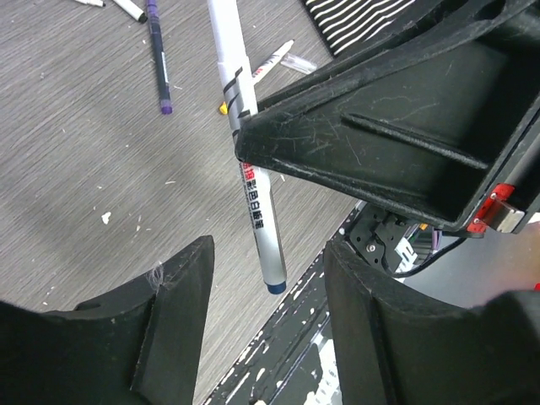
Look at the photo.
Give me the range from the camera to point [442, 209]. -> 11.6 centimeters
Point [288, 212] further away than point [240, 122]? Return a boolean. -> True
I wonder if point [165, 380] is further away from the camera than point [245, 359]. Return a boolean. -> False
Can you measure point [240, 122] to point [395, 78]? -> 5.0 centimeters
